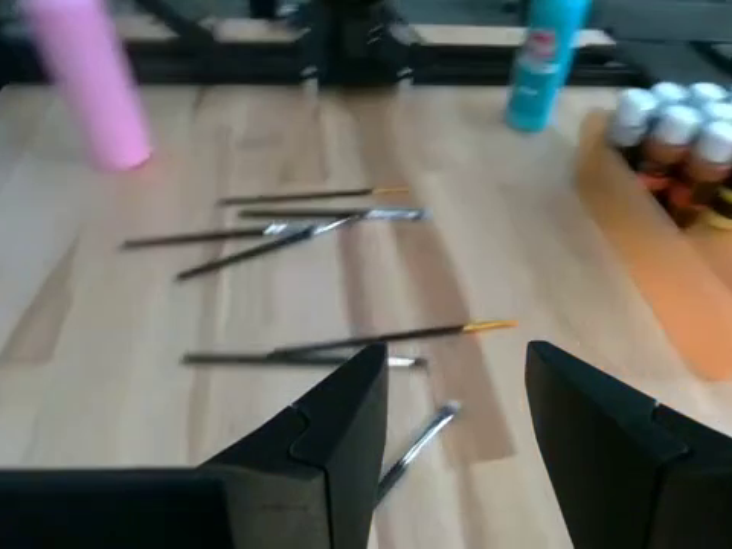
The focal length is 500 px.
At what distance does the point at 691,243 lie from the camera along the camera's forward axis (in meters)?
0.410

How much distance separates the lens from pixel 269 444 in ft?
0.208

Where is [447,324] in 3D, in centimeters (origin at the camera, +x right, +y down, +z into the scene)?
(5.8, 3.5, 34.5)

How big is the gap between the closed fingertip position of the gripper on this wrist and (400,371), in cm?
21.6

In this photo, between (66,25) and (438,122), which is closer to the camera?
(66,25)

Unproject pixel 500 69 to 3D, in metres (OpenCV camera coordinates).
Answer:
(0.167, -0.254, 0.595)

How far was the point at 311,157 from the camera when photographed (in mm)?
474

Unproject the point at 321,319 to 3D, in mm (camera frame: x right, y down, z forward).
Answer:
(-30, 31, 345)

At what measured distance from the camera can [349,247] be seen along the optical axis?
394 mm

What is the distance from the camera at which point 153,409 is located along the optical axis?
0.299m

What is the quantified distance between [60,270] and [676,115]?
0.477 meters

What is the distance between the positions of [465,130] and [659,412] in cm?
49.1

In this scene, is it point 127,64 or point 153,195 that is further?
point 127,64

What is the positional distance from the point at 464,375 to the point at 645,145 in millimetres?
257

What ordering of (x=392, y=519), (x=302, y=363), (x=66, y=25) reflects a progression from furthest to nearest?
(x=66, y=25) → (x=302, y=363) → (x=392, y=519)

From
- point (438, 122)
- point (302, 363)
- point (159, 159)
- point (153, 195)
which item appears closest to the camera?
point (302, 363)

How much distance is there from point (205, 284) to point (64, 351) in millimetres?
92

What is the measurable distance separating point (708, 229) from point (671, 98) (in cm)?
12.8

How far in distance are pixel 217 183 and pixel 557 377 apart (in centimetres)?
40.7

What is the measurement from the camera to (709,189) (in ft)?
1.221

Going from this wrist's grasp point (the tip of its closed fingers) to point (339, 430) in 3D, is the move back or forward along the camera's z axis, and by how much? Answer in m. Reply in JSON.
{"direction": "back", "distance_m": 0.041}

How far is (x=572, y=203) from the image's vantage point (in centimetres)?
44.2

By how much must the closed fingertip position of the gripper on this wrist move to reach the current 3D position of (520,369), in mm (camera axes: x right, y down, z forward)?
(81, 45, 213)

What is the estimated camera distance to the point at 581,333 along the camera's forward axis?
1.122 feet

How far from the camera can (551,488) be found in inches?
10.52

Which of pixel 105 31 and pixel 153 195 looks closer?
pixel 105 31

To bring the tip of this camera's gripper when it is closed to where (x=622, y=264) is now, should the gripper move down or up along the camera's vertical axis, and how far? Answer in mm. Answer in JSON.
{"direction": "up", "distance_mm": 27}
